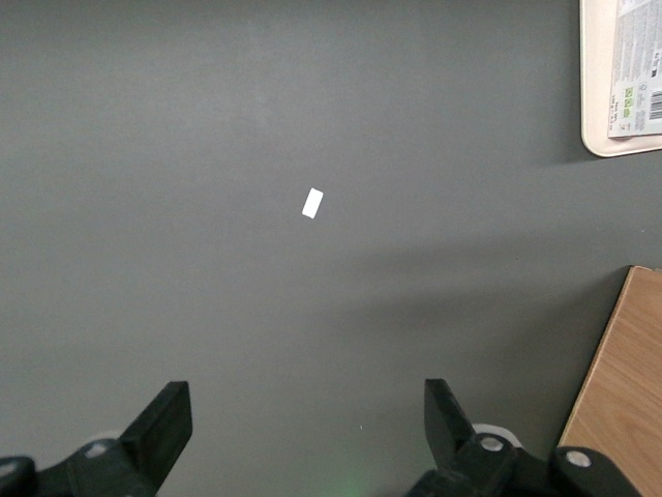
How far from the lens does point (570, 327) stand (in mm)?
574

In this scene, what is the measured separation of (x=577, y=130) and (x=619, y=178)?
86 mm

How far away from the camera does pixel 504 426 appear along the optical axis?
61.3 centimetres

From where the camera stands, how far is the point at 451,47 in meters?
0.494

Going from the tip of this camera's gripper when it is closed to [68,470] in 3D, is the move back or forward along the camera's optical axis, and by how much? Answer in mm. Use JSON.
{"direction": "back", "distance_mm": 65}

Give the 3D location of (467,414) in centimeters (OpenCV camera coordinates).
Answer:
(20.4, 24.6, 61.1)

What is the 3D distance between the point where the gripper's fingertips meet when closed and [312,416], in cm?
49.9

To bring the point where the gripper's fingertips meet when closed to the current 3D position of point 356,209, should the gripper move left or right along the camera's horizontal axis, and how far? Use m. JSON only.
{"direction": "right", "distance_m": 0.043}

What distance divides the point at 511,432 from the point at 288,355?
364 mm

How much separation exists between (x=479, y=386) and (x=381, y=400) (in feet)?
0.488

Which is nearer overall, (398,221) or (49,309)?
(398,221)

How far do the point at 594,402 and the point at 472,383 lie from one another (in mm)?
165

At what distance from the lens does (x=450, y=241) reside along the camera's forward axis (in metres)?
0.551

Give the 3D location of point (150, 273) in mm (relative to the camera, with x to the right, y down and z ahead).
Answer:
(-263, 29, 573)

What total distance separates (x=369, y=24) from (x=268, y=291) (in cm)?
37.3

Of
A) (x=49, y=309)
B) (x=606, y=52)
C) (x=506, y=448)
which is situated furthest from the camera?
(x=49, y=309)

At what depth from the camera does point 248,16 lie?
1.613ft

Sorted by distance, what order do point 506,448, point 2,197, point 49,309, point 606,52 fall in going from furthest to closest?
point 49,309, point 2,197, point 606,52, point 506,448

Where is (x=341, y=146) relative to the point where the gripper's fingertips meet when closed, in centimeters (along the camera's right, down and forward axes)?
(2.3, -19.3, 36.2)

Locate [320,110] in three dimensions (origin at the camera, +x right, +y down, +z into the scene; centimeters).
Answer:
(-1.8, -18.5, 51.5)

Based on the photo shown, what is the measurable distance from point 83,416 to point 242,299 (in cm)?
33.2

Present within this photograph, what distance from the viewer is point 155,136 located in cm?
52.8

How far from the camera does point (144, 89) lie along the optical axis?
0.515 metres

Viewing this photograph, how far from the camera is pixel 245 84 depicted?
0.510 meters

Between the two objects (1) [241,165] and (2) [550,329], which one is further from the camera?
(2) [550,329]

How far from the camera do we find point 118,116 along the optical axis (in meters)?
0.523
